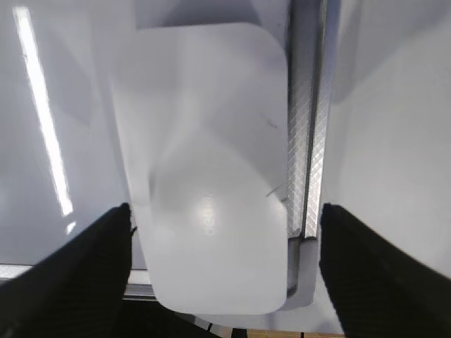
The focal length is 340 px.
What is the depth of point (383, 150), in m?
0.165
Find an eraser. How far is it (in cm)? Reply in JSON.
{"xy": [208, 170], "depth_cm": 12.7}
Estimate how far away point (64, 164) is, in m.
0.170
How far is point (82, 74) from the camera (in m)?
0.149
